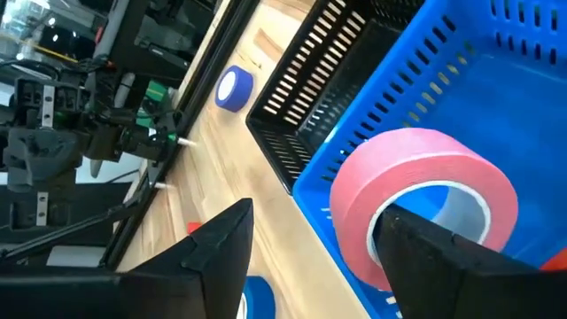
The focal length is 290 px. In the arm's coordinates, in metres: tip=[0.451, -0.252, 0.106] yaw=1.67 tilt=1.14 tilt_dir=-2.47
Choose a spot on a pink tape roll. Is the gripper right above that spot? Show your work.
Pink tape roll: pixel (424, 203)
Spot straight below the gripper: (437, 249)
Gap right in the picture ≈ 0.000 m
Gap up in the picture ≈ 0.028 m
Picture right, in the arm's axes = (cos(yaw), sin(yaw)) = (cos(1.67), sin(1.67)) = (-0.099, 0.995)
Picture up, in the arm's axes = (-sin(yaw), cos(yaw)) = (-0.995, -0.099)
Move = gap right · picture right + gap up · picture up = 0.000 · (-0.099, 0.995) + 0.028 · (-0.995, -0.099) = (-0.028, -0.003) m
Target = tip + move = (0.451, -0.252) + (-0.028, -0.003) = (0.423, -0.255) m
Distance to move = √((-0.028)² + (-0.003)²) = 0.028 m
Lined up (within 0.02 m)? 0.028 ≥ 0.02, so no
